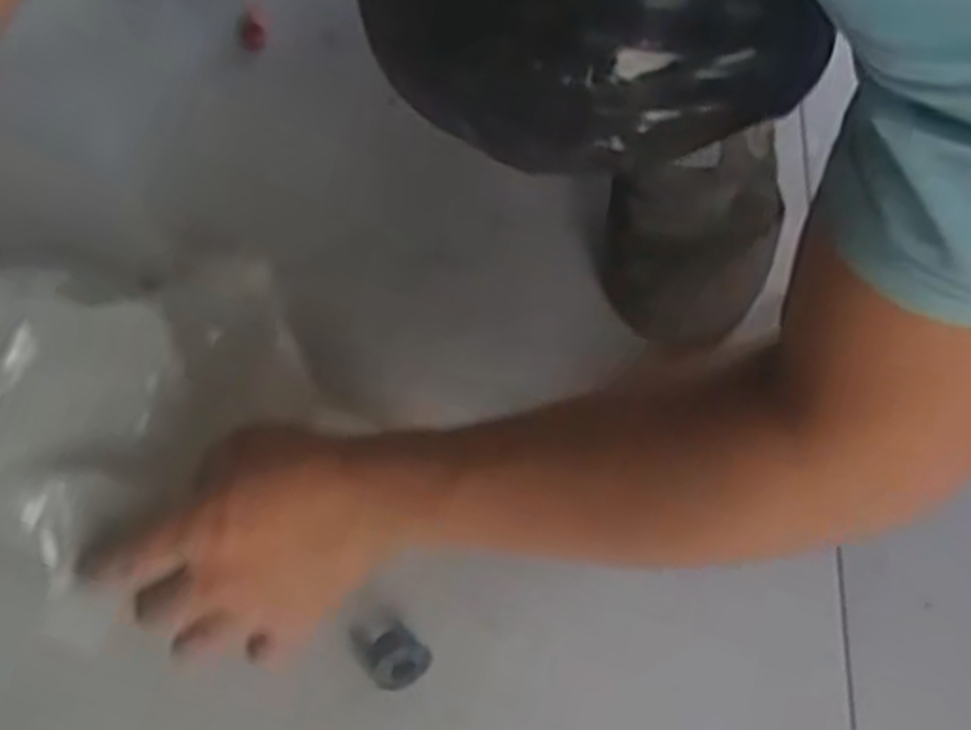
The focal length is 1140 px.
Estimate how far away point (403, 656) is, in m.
0.575
